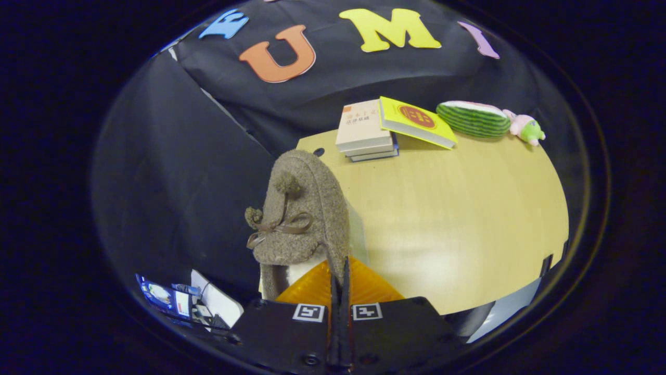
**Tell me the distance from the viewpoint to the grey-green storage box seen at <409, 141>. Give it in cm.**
I'd need a view that shows the grey-green storage box, and this one doesn't.

